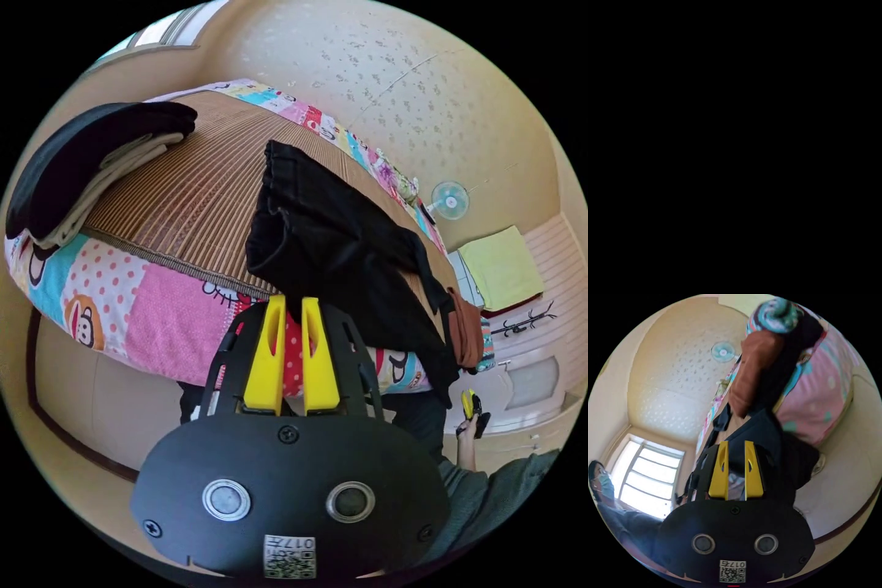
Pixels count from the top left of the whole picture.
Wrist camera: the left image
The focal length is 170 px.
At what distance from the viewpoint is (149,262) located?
0.472 ft

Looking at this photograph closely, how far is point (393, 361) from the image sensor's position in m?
0.287

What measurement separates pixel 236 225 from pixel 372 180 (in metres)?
0.725

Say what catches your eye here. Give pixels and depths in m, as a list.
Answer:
- tan ribbed mat (202, 189): 0.200 m

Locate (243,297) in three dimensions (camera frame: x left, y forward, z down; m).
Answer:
(0.061, 0.189, -0.004)

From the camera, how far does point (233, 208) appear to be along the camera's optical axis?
0.720 feet

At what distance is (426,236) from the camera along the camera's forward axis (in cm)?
83.5

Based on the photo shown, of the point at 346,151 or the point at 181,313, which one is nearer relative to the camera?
the point at 181,313

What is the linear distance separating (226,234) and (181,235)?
5.7cm

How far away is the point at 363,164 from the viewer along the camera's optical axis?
2.275ft

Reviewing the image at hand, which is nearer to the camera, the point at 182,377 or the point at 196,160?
the point at 182,377

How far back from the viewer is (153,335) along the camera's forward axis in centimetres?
13.2

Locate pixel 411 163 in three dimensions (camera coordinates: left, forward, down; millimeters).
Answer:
(-943, 955, -1124)

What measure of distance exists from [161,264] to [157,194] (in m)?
0.114

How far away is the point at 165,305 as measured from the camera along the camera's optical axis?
142mm

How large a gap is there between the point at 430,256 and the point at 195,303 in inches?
40.16

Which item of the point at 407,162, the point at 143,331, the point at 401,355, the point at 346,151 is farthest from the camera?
the point at 407,162

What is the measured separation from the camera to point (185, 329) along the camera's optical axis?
0.484ft
